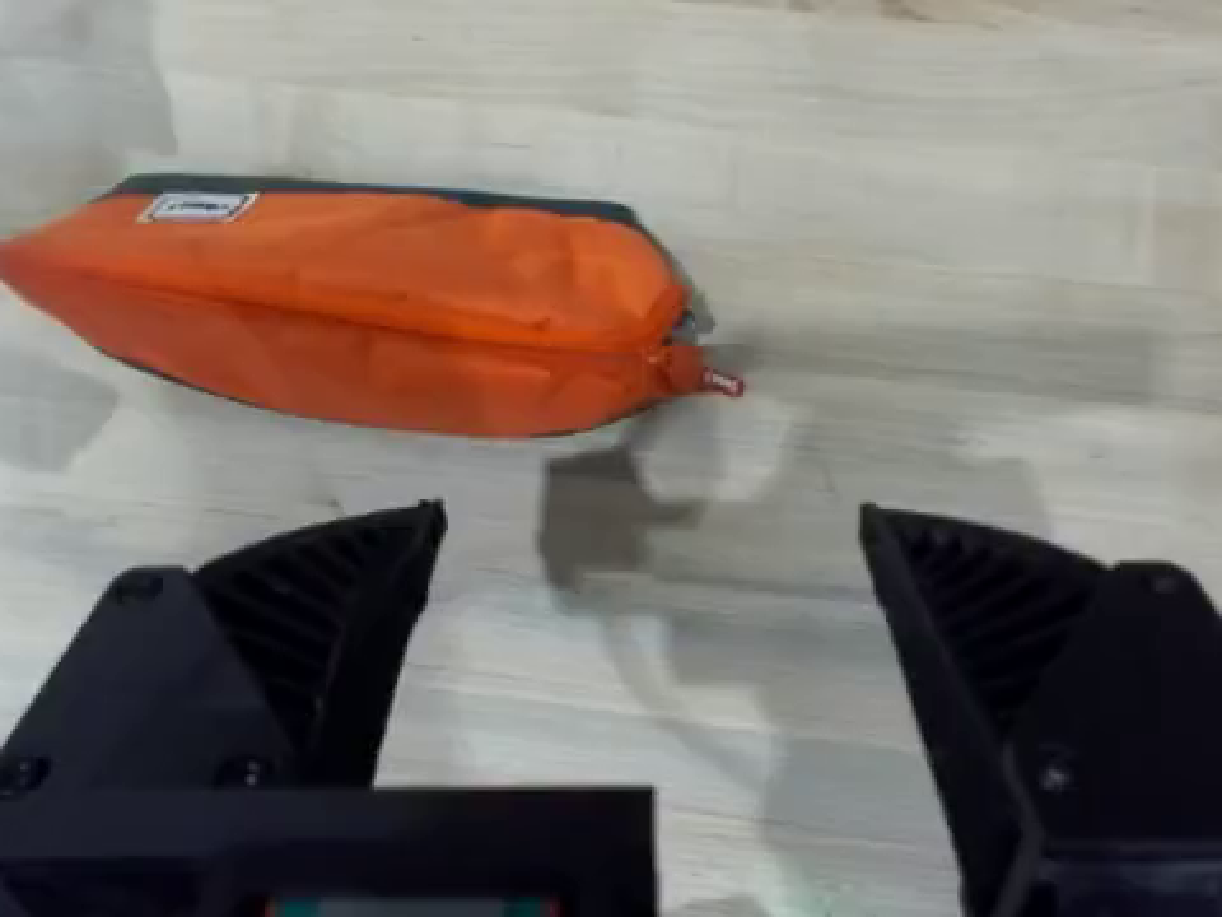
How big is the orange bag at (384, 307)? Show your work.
Actual span ≈ 22.8 cm
Endpoints: (7, 282), (675, 327)
Apparent span = sqrt((675 - 7)^2 + (327 - 282)^2) = 670 px
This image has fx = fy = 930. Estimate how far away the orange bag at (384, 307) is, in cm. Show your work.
Depth = focal length * actual span / apparent span = 930 * 22.8 / 670 = 31.6 cm
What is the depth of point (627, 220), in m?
0.37
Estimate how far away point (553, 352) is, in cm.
30.2
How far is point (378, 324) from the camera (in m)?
0.30
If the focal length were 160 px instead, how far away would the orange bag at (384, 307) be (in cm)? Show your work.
Depth = focal length * actual span / apparent span = 160 * 22.8 / 670 = 5.4 cm
